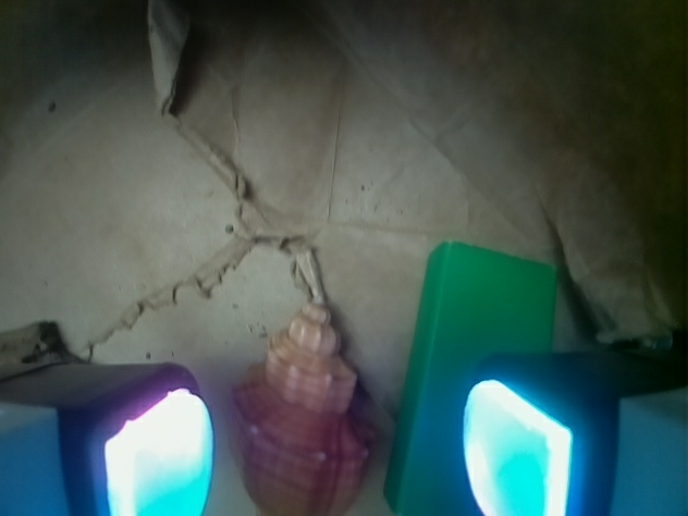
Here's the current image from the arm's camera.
<question>I want to know how far pixel (405, 375) is from the camera.</question>
<answer>approx. 100 mm</answer>
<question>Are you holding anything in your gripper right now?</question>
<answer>No, nothing is clearly held between the gripper's fingers.</answer>
<question>Depth reading at pixel (171, 336)?</question>
<answer>approx. 98 mm</answer>
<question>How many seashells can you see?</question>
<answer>Just one.</answer>
<question>depth check: the orange seashell at (304, 426) vs pixel (455, 99), which is farther</question>
<answer>pixel (455, 99)</answer>
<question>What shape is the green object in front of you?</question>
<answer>It is a long rectangular block.</answer>
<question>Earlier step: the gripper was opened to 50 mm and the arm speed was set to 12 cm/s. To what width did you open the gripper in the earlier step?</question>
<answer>50 mm</answer>
